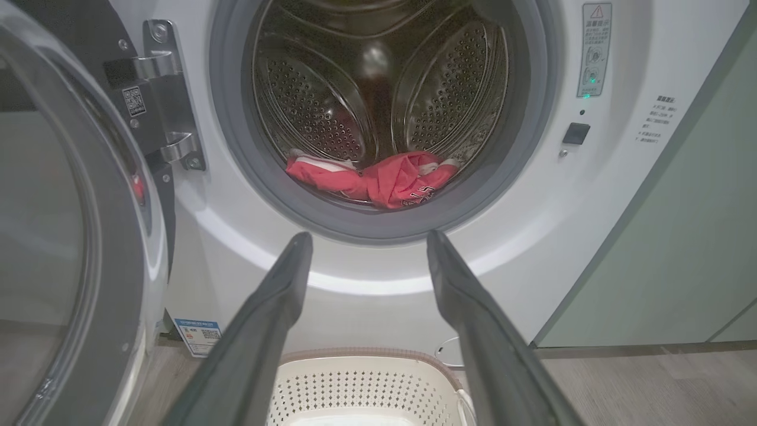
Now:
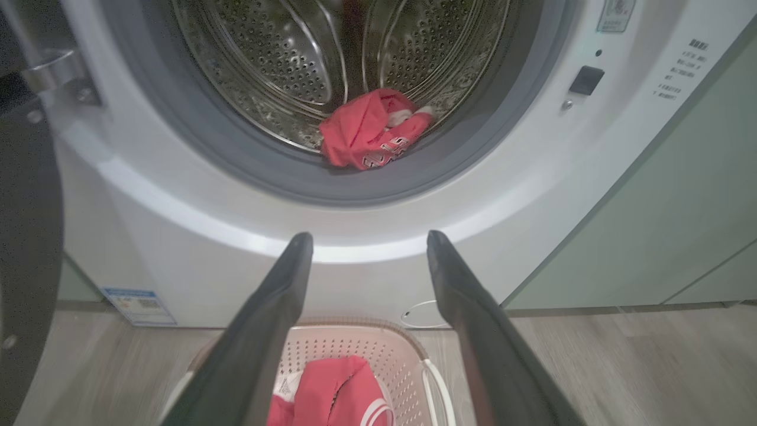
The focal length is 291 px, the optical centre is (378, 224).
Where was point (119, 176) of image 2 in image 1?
[209, 222]
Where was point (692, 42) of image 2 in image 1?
[659, 98]
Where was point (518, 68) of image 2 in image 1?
[517, 128]
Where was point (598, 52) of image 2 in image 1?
[582, 111]
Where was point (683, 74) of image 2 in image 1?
[658, 122]
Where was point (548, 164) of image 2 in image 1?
[555, 202]
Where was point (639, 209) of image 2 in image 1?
[653, 240]
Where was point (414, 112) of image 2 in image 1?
[439, 164]
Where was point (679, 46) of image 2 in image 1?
[648, 101]
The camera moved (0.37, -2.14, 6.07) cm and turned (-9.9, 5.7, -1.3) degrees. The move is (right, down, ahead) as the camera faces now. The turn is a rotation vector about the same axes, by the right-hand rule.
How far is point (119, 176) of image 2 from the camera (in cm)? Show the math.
Same point in image 1: (209, 222)
Lens distortion: too large to triangulate
Depth by eye ≈ 27.1 cm
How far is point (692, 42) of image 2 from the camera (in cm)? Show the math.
Same point in image 1: (659, 98)
Lens distortion: too large to triangulate
Depth by eye ≈ 21.4 cm
